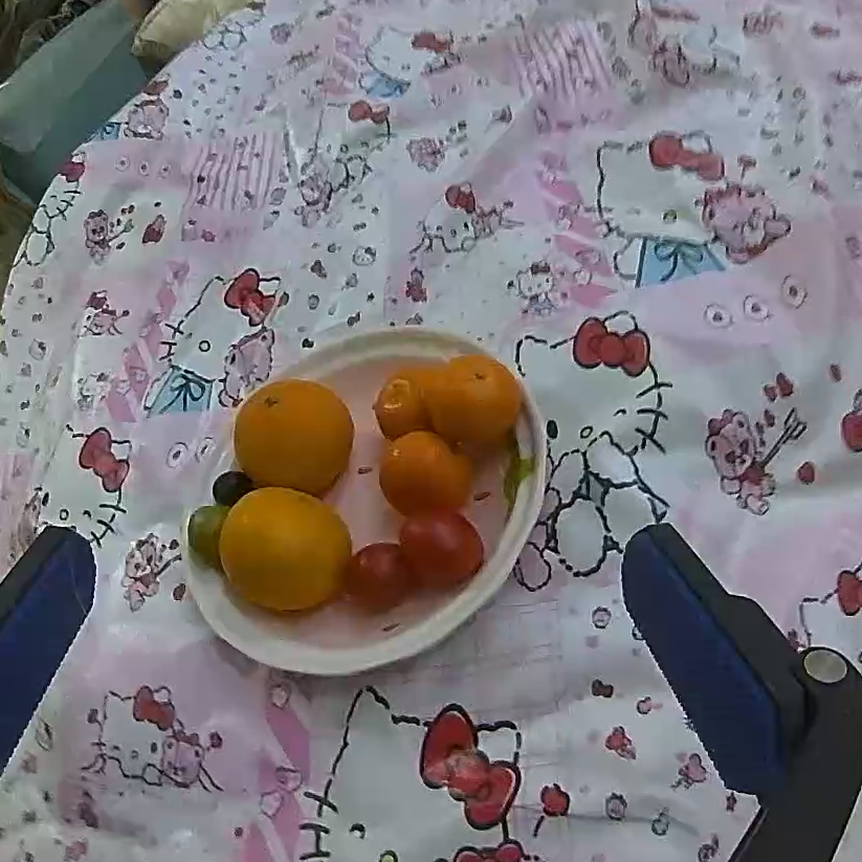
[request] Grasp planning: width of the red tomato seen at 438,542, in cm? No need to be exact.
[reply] Around 3 cm across.
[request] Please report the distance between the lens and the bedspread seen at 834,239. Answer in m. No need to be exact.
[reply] Maybe 0.27 m.
